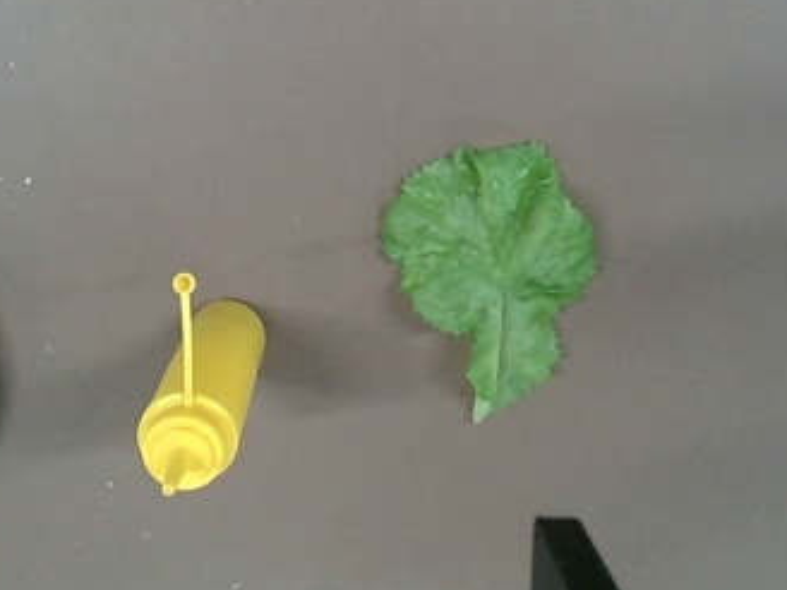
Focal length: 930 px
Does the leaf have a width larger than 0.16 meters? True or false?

false

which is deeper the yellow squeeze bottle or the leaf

the leaf

